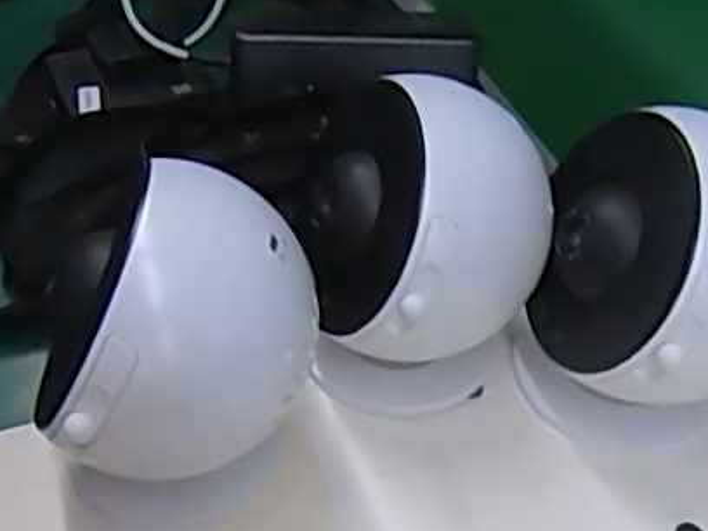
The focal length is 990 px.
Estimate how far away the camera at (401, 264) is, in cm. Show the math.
Edges: (417, 73), (417, 416)
Real size ≈ 13.2 cm
Apparent size = 416 − 73 = 343 px
Distance = focal length × real size ÷ apparent size = 990 × 13.2 ÷ 343 = 38.1 cm
